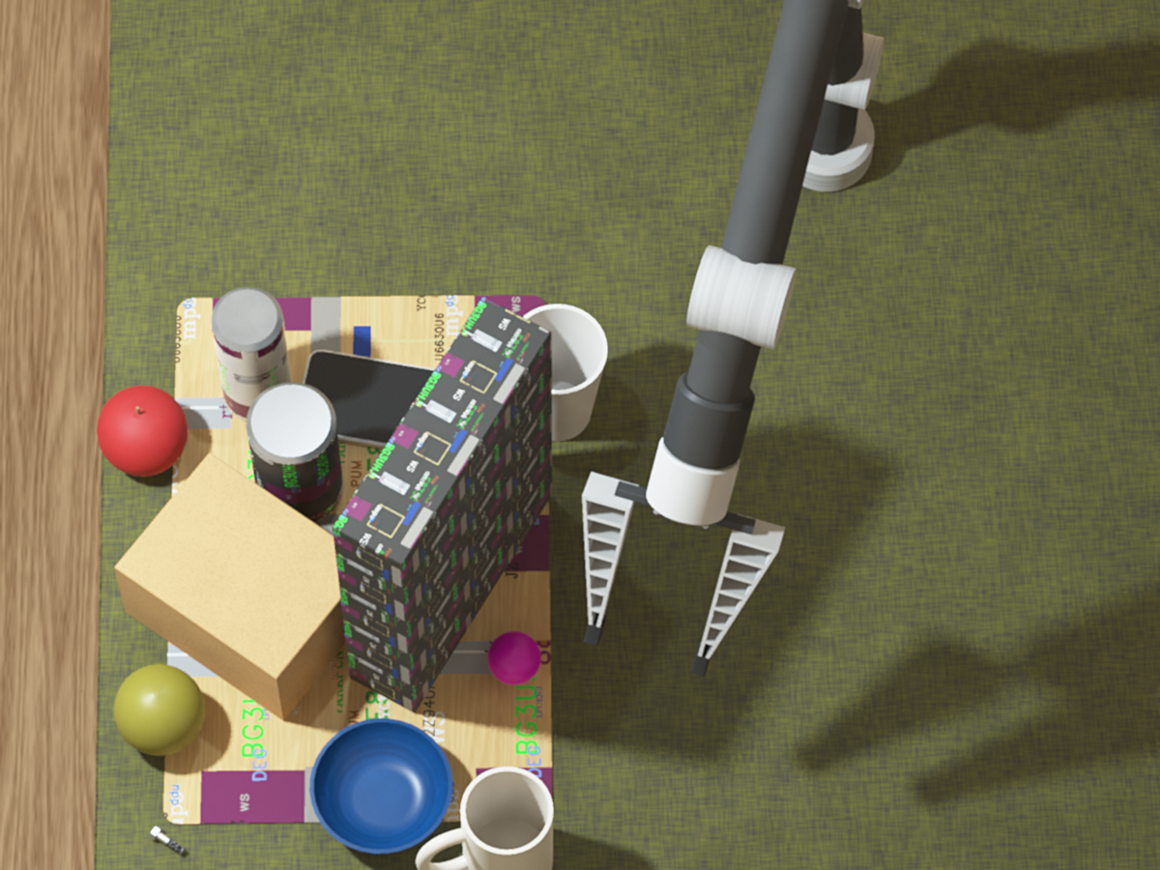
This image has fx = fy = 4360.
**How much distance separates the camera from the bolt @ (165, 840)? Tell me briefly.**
Looks like 3.18 m.

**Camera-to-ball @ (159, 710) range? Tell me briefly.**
Approximately 3.16 m.

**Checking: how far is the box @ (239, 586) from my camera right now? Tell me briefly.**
Estimated at 3.17 m.

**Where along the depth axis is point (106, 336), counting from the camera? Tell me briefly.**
The depth is 3.35 m.

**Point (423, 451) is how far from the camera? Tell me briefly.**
The depth is 3.00 m.

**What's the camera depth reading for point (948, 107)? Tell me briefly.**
3.44 m or so.

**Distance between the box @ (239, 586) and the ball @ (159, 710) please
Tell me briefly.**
It comes to 0.11 m.

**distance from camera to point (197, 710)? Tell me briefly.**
Around 3.17 m.

